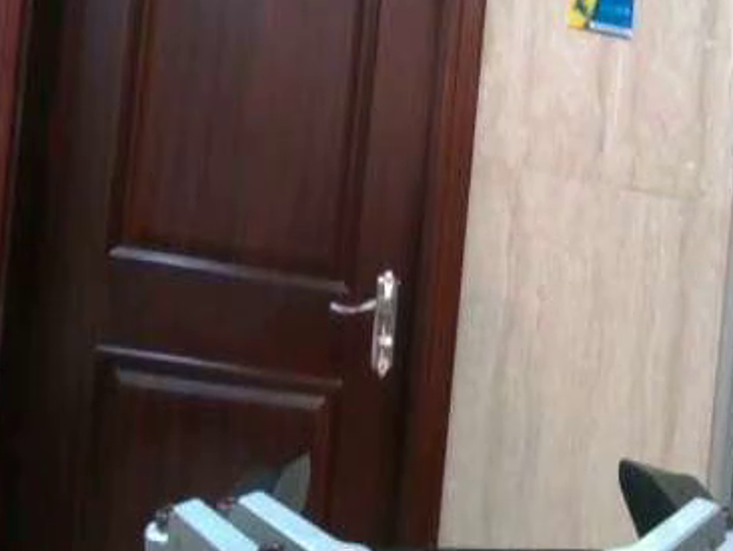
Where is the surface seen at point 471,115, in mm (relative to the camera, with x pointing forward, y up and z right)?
(1060, 199, 176)

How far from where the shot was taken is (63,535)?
1.140 m

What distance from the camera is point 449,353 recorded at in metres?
1.050

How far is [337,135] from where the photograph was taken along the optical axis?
1150mm

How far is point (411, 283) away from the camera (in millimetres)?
1127

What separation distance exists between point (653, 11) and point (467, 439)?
644 millimetres

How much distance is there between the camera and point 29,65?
1.064 m

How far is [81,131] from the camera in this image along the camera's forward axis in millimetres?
1144

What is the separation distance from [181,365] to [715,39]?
102.7 cm

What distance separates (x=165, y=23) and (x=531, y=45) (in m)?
0.628

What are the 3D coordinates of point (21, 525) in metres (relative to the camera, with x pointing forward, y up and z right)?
(1.130, -0.308, -0.562)

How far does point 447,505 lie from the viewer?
105.9cm

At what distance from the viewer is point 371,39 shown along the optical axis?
45.28 inches

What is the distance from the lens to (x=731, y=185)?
3.560 feet

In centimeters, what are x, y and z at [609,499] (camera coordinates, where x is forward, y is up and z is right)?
(106.5, -28.5, 41.4)

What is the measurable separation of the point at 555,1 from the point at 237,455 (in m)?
0.800

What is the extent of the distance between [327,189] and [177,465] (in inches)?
17.16
